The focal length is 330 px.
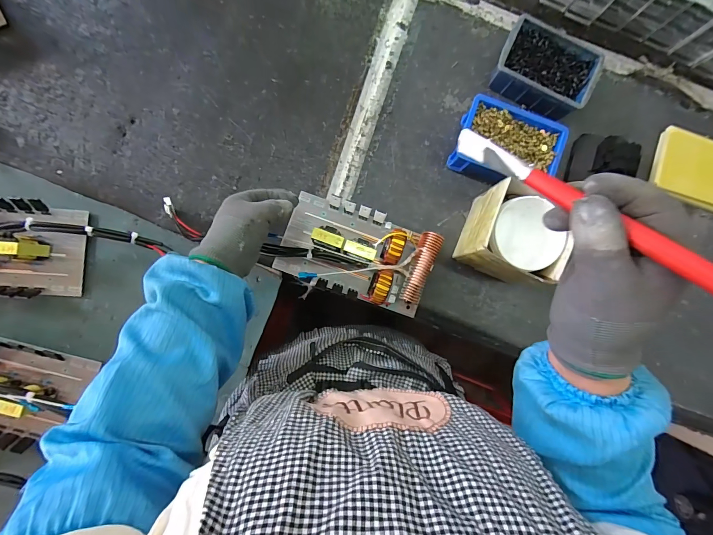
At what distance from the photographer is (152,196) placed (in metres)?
0.476

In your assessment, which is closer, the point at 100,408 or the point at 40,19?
the point at 100,408

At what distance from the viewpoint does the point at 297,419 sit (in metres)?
0.220

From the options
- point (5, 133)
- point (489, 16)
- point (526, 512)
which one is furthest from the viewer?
point (489, 16)

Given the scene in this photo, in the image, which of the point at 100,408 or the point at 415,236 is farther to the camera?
the point at 415,236

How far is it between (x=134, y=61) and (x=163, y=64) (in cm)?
4.3

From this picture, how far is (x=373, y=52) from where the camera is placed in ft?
1.726

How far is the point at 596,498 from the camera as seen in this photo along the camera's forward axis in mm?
264

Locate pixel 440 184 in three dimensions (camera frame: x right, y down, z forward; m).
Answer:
(0.132, -0.131, 0.514)

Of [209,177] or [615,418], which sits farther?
[209,177]

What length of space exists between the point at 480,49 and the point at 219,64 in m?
0.418

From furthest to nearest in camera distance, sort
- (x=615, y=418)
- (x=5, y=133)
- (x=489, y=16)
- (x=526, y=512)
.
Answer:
(x=489, y=16), (x=5, y=133), (x=615, y=418), (x=526, y=512)

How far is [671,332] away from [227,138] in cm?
76.2

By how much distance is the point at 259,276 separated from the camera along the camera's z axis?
48.6 cm

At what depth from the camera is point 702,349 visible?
52.3cm

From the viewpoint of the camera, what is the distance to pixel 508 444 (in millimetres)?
234

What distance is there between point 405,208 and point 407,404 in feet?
1.026

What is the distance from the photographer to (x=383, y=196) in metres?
0.504

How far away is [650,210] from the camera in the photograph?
0.204m

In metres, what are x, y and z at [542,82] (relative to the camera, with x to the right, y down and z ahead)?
(0.287, -0.286, 0.503)

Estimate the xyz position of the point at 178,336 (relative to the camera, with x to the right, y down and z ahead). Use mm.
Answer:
(-162, 63, 295)

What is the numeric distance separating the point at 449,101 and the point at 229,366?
0.503 m

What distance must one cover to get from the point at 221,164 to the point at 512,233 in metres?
0.434
